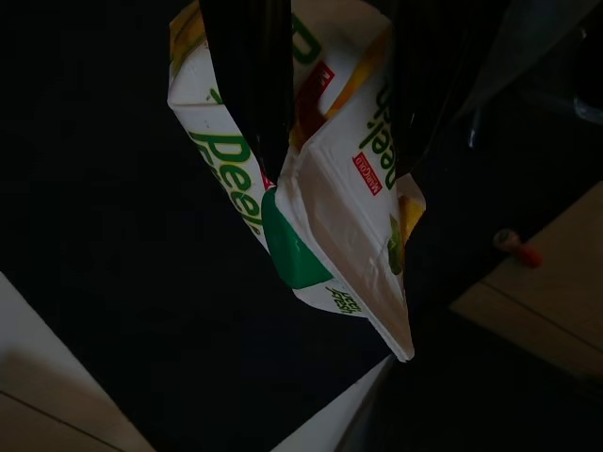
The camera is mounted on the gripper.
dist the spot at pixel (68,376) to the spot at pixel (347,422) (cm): 50
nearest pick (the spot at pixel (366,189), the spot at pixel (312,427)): spot at pixel (366,189)
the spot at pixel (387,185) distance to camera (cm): 10
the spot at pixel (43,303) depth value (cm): 62
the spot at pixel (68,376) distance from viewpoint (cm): 64
